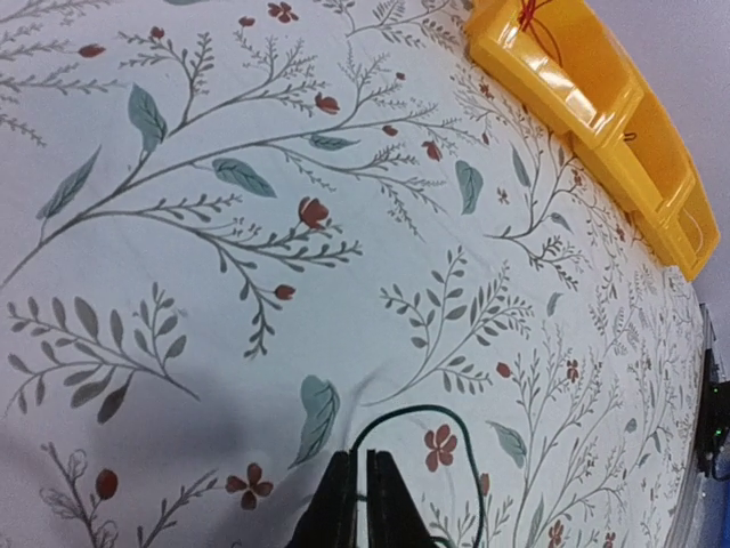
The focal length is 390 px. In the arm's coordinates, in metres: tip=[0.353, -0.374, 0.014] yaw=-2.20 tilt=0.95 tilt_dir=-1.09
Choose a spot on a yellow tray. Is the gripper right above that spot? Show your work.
Yellow tray: at (559, 77)
Spot straight below the gripper: (362, 465)
Offset right in the image ≈ 0.139 m
Offset up in the image ≈ 0.214 m
Image right, in the arm's axes = (cos(yaw), sin(yaw)) = (cos(-2.20), sin(-2.20)) = (-0.589, -0.808)
Image up, in the arm's axes = (-sin(yaw), cos(yaw)) = (0.808, -0.589)
Move = offset right × image right + offset up × image up = 0.139 × (-0.589, -0.808) + 0.214 × (0.808, -0.589) = (0.091, -0.238) m
New position = tip + move = (0.353, -0.374) + (0.091, -0.238) = (0.444, -0.612) m
Distance to move = √(0.091² + (-0.238)²) = 0.255 m
Lined up (within 0.02 m)? 0.255 ≥ 0.02, so no
